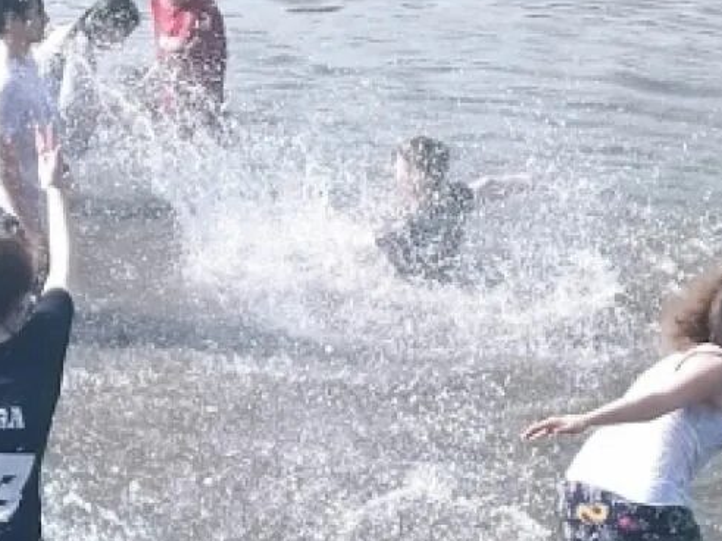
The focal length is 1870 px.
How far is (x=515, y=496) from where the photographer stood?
28.0 feet

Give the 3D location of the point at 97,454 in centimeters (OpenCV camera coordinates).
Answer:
(-126, 88, 889)

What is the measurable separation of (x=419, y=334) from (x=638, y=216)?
7.54 ft

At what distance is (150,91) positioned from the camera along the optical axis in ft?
41.7

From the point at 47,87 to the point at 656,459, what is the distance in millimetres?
4482

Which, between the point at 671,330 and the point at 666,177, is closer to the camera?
the point at 671,330

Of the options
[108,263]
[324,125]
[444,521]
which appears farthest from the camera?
[324,125]

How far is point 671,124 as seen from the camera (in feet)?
46.7

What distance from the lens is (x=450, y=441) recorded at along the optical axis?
9093 millimetres

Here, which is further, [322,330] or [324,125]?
[324,125]

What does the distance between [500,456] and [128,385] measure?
80.8 inches

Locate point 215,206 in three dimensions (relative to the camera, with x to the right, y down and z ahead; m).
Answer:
(-0.96, -0.42, 12.36)

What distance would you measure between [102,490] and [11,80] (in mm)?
2483

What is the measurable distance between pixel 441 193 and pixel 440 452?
2.53m

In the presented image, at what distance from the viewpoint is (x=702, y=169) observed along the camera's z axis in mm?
13104

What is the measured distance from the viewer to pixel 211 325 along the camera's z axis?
10631mm

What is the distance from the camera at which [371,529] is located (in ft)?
26.8

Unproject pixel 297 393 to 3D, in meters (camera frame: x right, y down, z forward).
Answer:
(-0.33, 0.64, 9.69)

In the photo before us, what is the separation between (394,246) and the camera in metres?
11.2

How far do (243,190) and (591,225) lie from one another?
91.6 inches

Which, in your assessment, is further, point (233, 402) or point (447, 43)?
point (447, 43)

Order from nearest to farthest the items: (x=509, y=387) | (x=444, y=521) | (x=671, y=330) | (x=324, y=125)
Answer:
(x=671, y=330)
(x=444, y=521)
(x=509, y=387)
(x=324, y=125)

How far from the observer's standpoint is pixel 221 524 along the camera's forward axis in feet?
26.9
